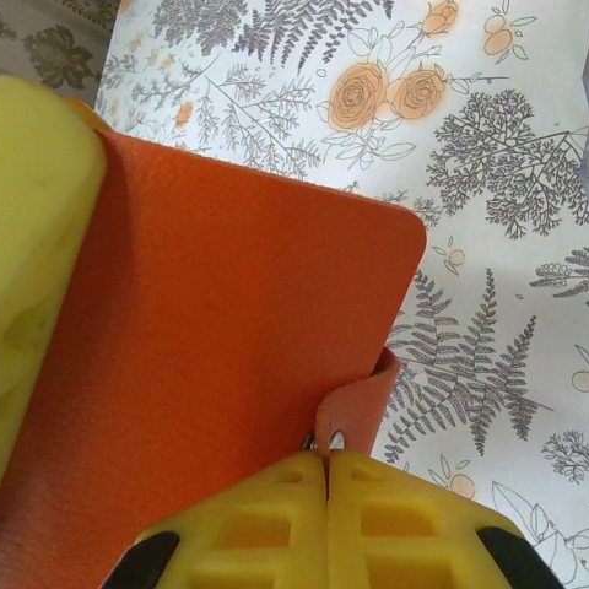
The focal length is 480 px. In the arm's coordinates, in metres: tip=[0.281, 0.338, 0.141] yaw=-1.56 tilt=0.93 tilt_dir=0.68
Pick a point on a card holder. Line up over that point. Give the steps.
Card holder: pixel (220, 368)
Spot straight below the gripper: (530, 441)
Gap right in the picture ≈ -0.001 m
Gap up in the picture ≈ 0.020 m
Picture right, in the arm's axes = (cos(yaw), sin(yaw)) = (cos(-1.56), sin(-1.56)) = (0.011, -1.000)
Picture up, in the arm's axes = (-sin(yaw), cos(yaw)) = (1.000, 0.011)
Move = gap right × picture right + gap up × picture up = -0.001 × (0.011, -1.000) + 0.020 × (1.000, 0.011) = (0.020, 0.001) m
Target = tip + move = (0.281, 0.338) + (0.020, 0.001) = (0.301, 0.339) m
Distance to move = √(0.020² + 0.001²) = 0.02002 m
Lined up to begin with (within 0.02 m)? 0.02002 ≥ 0.02, so no
